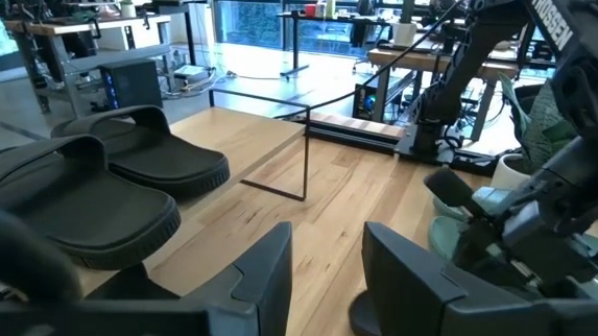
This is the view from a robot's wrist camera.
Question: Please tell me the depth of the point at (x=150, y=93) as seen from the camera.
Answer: 347.6 cm

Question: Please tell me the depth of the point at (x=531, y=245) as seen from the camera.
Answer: 26.8 cm

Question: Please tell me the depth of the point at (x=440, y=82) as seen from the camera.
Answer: 67.0 cm

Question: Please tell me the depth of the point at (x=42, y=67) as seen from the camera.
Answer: 333.6 cm

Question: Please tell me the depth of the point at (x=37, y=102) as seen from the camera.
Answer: 361.0 cm

